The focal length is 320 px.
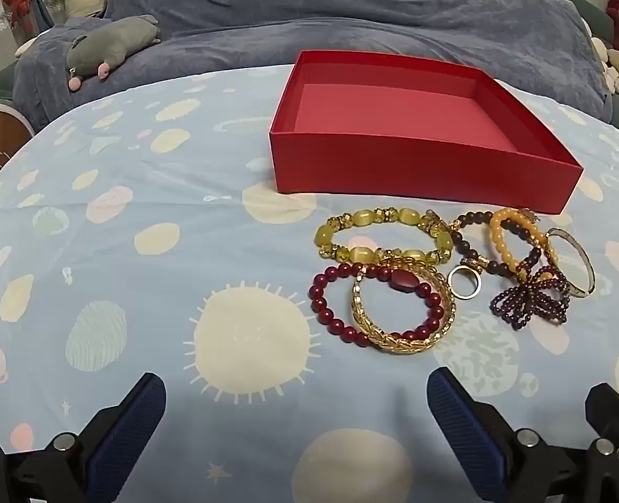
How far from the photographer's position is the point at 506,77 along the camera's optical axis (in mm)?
758

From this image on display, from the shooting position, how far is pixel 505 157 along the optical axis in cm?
18.5

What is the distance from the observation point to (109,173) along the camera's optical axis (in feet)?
0.894

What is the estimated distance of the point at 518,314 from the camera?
0.154 metres

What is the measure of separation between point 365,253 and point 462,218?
78 mm

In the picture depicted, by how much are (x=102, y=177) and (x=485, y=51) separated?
1.122 metres

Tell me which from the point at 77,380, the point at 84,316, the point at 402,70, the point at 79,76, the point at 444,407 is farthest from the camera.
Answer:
the point at 79,76

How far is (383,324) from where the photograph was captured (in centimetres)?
15.8

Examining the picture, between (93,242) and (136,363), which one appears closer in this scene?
(136,363)

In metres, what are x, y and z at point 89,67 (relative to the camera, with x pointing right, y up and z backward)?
(-0.740, 0.661, -0.776)

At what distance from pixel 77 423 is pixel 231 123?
303 millimetres

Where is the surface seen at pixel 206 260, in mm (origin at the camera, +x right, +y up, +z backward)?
(-63, -5, -189)

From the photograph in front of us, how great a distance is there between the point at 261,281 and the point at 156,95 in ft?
1.383

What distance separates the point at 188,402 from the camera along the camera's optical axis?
0.131m

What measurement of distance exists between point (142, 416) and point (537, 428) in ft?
0.576

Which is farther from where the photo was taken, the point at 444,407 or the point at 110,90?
the point at 110,90

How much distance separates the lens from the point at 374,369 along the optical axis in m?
0.141

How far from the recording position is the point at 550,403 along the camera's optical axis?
4.67 inches

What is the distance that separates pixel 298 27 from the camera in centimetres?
87.3

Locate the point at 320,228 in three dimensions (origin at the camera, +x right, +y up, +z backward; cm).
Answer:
(0.7, 1.4, -19.7)

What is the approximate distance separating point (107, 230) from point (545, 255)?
32.7cm

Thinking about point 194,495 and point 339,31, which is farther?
point 339,31

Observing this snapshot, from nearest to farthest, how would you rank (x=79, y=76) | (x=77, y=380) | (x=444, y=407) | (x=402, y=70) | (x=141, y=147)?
(x=444, y=407) < (x=77, y=380) < (x=141, y=147) < (x=402, y=70) < (x=79, y=76)
